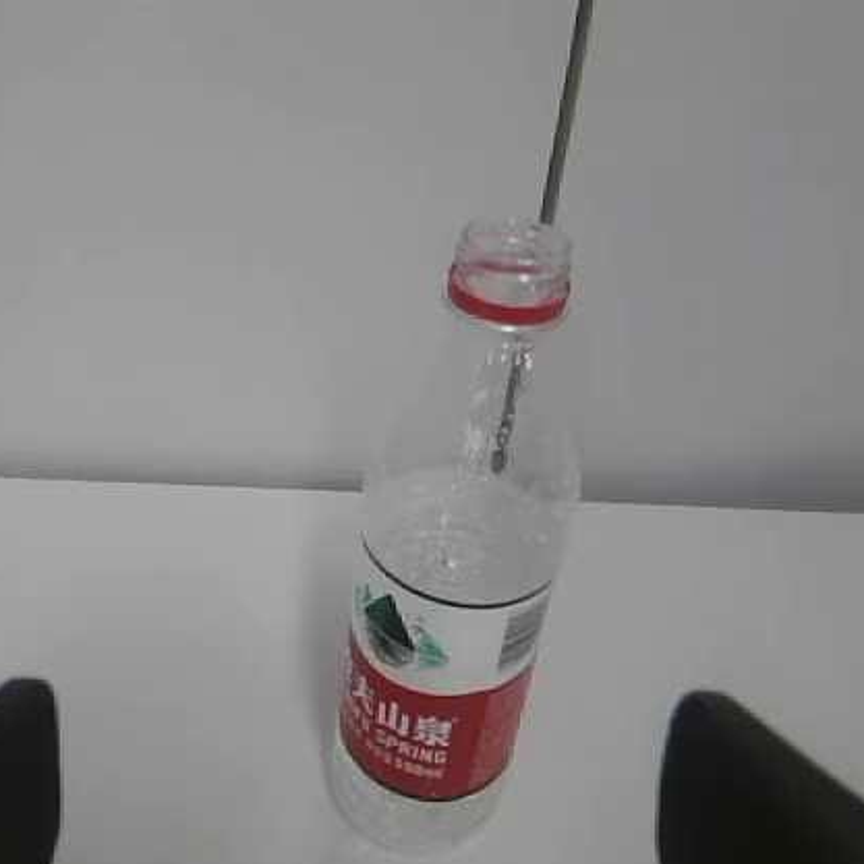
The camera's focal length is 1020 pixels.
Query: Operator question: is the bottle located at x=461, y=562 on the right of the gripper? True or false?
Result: true
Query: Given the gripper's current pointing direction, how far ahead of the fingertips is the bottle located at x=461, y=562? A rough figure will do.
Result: 16 centimeters
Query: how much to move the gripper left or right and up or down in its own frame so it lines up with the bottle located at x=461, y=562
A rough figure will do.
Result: right: 3 centimeters; down: 6 centimeters
